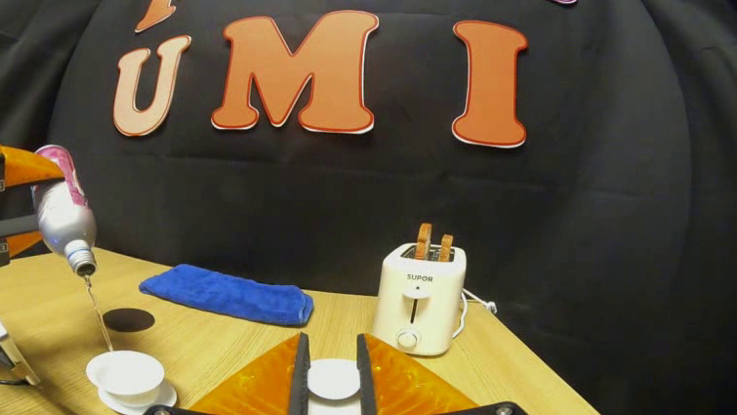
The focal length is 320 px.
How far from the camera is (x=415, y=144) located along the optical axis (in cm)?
57.4

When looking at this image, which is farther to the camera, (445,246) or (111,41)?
(111,41)

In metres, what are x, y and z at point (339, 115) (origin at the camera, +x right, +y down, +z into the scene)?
(-0.054, -0.204, 0.588)

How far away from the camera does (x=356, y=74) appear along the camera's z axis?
57.2cm

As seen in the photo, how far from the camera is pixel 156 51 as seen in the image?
2.135 feet

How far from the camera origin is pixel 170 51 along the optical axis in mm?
639

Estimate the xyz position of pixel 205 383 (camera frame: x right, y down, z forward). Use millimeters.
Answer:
(-191, 250, 289)

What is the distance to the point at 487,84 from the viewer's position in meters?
0.529

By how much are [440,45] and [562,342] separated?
0.770 m

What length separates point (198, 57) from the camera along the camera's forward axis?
62.8 centimetres

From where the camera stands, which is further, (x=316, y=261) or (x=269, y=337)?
(x=316, y=261)

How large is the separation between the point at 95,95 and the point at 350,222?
986 mm

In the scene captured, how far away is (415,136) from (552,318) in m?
0.530

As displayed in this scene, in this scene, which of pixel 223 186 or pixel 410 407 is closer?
pixel 410 407

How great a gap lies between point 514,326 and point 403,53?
2.248 ft

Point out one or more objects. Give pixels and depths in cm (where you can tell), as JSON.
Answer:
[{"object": "table", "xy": [560, 414]}, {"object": "white teacup lid", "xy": [333, 380]}, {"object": "folded blue cloth", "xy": [228, 295], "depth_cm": 55.2}, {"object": "dark round coaster", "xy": [129, 319], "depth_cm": 39.1}, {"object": "cream toaster", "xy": [420, 300], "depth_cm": 39.5}, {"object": "bottle", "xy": [64, 217]}]

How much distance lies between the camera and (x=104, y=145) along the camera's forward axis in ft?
2.229

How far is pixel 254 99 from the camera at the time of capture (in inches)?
24.28
